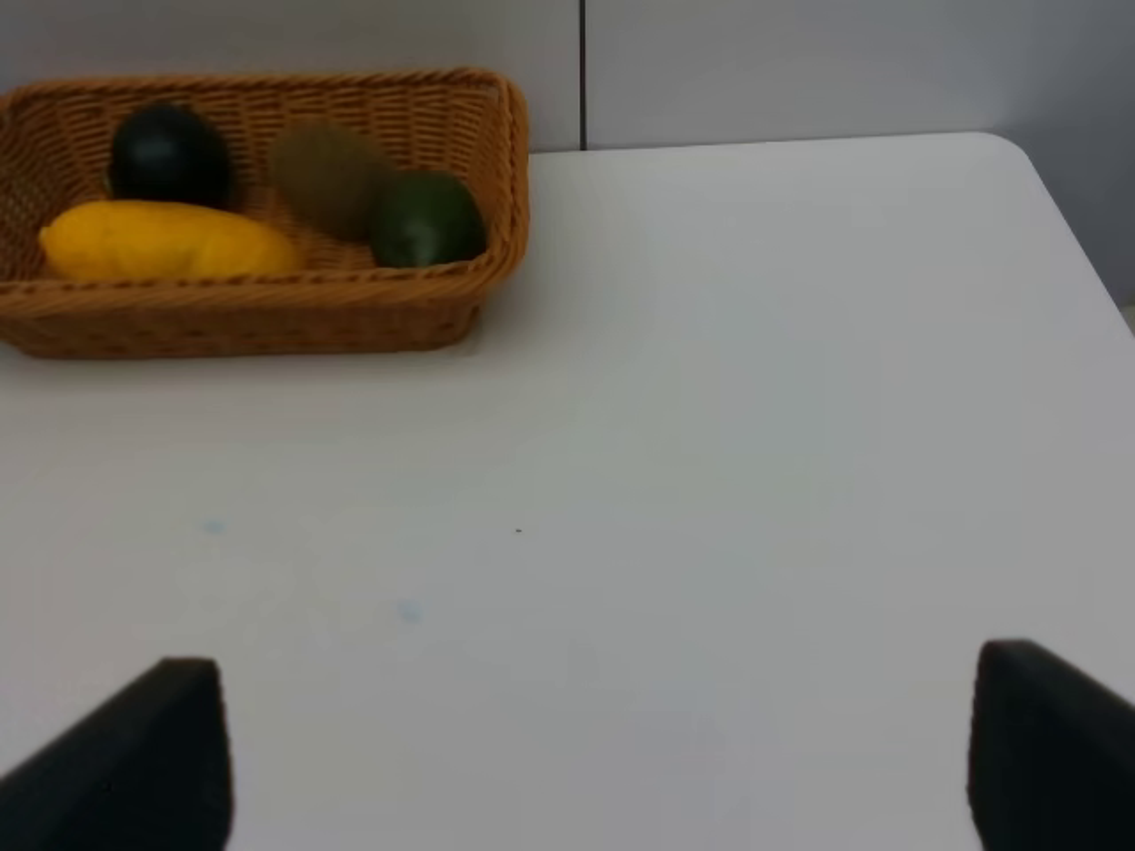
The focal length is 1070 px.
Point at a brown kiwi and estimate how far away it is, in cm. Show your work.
Location: (332, 172)
Edge pixels: (307, 221), (346, 130)
Size in pixels = √((346 - 307)² + (221 - 130)²) = 99 px
Actual size ≈ 5.2 cm
Distance = focal length × actual size / size in pixels = 1070 × 5.2 / 99 = 56.2 cm
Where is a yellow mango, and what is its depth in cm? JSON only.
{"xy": [100, 240], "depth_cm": 48.7}
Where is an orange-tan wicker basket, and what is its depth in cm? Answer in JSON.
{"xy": [458, 123], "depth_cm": 60.3}
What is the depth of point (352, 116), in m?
0.606
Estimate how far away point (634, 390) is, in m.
0.494
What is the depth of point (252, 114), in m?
0.605
